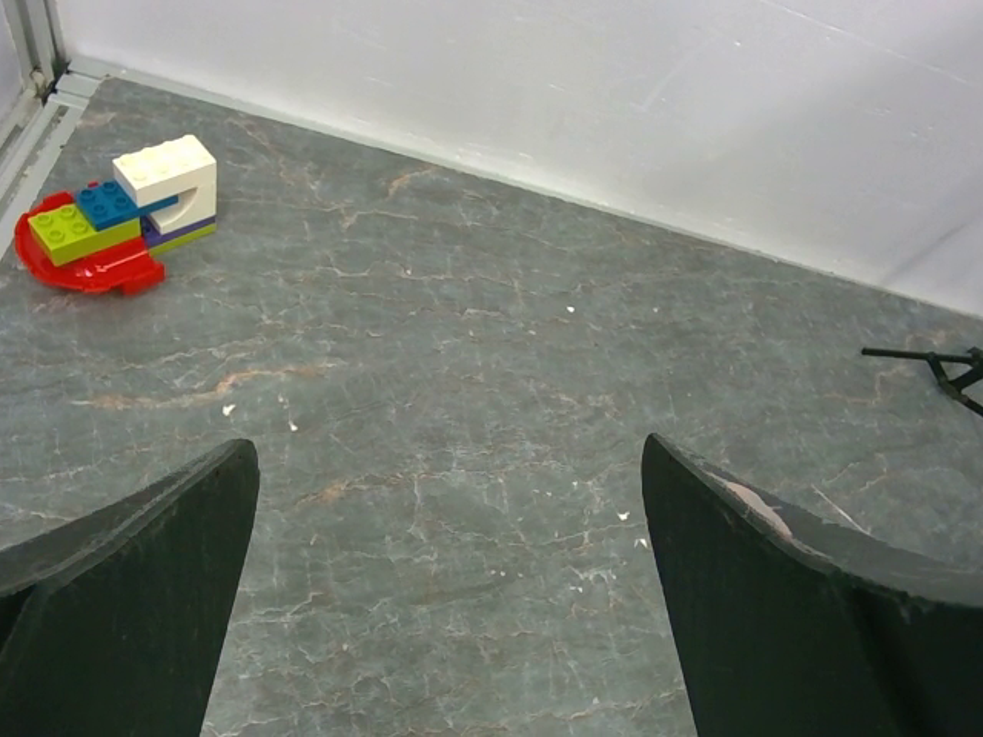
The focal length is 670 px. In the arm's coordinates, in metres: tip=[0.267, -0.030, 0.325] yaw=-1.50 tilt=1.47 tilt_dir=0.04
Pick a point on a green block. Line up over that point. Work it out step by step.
Green block: at (68, 237)
Spot straight below the gripper: (300, 678)
Error right in the picture ≈ -0.198 m
Error up in the picture ≈ 0.266 m
Picture right, in the arm's axes = (cos(yaw), sin(yaw)) = (cos(-1.50), sin(-1.50)) = (0.071, -0.997)
Picture up, in the arm's axes = (-sin(yaw), cos(yaw)) = (0.997, 0.071)
Move = error right · picture right + error up · picture up = -0.198 · (0.071, -0.997) + 0.266 · (0.997, 0.071) = (0.251, 0.216) m
New position = tip + move = (0.267, -0.030) + (0.251, 0.216) = (0.518, 0.186) m
Distance to move = √(0.251² + 0.216²) = 0.331 m
Lined up to begin with (within 0.02 m)? 0.331 ≥ 0.02, so no
